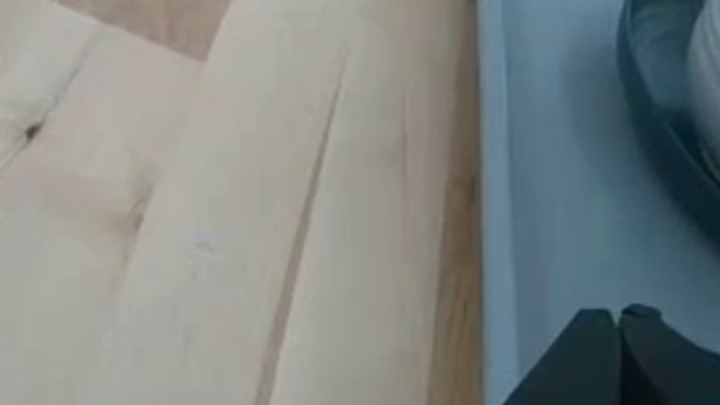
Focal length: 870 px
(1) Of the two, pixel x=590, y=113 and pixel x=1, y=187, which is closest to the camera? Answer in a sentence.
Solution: Of pixel x=590, y=113 and pixel x=1, y=187, the shallower in depth is pixel x=1, y=187.
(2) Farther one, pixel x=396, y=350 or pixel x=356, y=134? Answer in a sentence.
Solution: From the camera's viewpoint, the farther of pixel x=396, y=350 and pixel x=356, y=134 is pixel x=356, y=134.
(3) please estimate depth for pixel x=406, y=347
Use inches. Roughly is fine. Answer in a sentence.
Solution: Pixel x=406, y=347 has a depth from the camera of 10 inches.
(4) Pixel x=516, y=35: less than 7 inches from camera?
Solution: no
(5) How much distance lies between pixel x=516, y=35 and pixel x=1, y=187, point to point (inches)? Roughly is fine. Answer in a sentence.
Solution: Measured point to point, pixel x=516, y=35 and pixel x=1, y=187 are 8 inches apart.
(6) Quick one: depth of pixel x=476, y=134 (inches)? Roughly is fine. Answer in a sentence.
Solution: From the lens, pixel x=476, y=134 is about 13 inches away.
